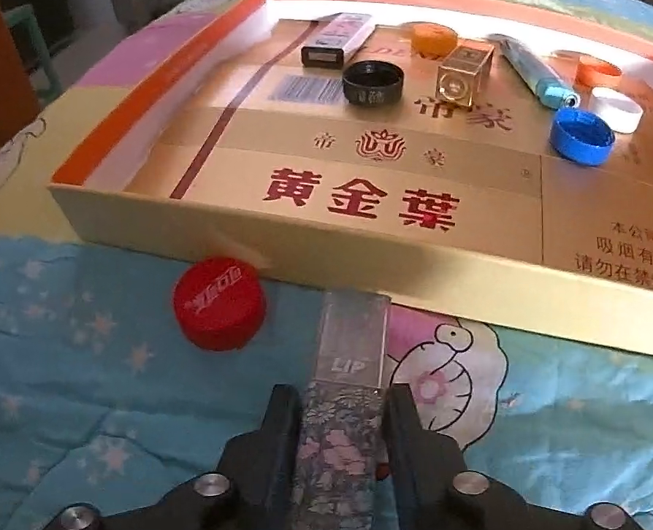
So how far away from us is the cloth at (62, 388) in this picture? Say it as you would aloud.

One hundred thirty-two millimetres.

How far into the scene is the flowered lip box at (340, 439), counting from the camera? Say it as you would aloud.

One hundred five millimetres.

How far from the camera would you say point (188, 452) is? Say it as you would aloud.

One hundred nineteen millimetres.

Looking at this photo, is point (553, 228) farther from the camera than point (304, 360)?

Yes.

